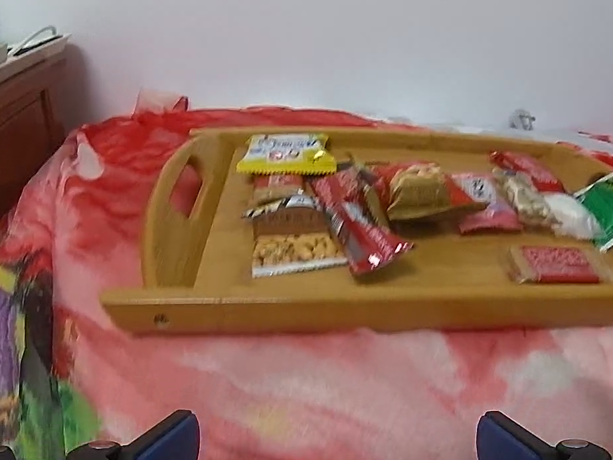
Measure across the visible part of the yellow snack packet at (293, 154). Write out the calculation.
Real size: about 6.6 cm
Edge pixels: (245, 154), (330, 154)
Size in the image = 330 - 245 = 85 px
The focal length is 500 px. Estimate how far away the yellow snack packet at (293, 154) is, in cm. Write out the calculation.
Depth = focal length * real size / size in the image = 500 * 6.6 / 85 = 38.8 cm
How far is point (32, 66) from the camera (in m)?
0.444
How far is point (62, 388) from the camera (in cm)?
20.9
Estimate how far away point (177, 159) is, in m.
0.330
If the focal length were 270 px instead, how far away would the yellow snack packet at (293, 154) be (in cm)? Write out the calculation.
Depth = focal length * real size / size in the image = 270 * 6.6 / 85 = 21.0 cm
